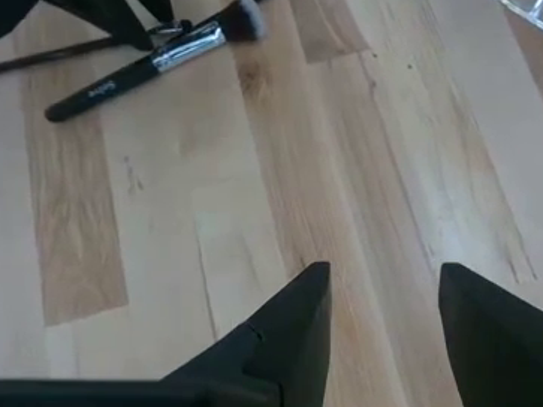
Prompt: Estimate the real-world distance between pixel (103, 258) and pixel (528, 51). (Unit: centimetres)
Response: 28.1 cm

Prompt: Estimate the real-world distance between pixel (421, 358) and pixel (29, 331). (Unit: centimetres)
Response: 21.1 cm

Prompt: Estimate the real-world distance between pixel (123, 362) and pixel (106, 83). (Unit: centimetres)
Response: 16.3 cm

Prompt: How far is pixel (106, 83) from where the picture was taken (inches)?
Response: 12.1 in

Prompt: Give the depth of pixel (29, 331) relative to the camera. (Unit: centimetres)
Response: 28.2 cm

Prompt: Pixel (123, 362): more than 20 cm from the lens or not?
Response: yes

